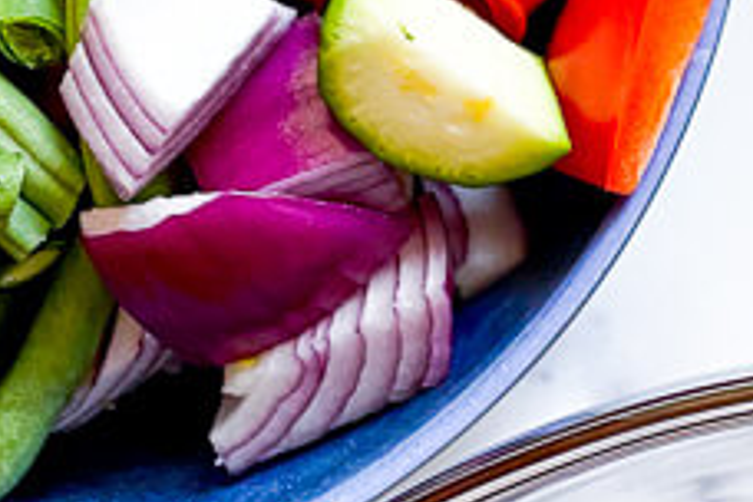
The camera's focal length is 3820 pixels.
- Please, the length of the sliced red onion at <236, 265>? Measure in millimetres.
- 36 millimetres.
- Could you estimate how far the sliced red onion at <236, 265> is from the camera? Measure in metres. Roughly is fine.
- 0.46 metres.
